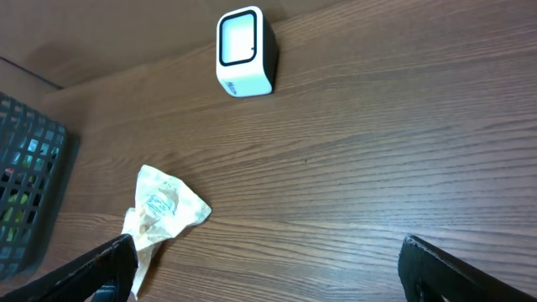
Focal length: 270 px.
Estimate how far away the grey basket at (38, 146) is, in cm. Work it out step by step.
Physical size ≈ 32.9 cm
Opposite edges: (39, 112), (39, 264)
Size in pixels = 264 - 112 = 152 px
Distance = focal length × physical size / size in pixels = 270 × 32.9 / 152 = 58.4 cm
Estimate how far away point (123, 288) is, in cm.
8.8
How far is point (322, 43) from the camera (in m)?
0.460
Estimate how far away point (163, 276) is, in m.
0.434
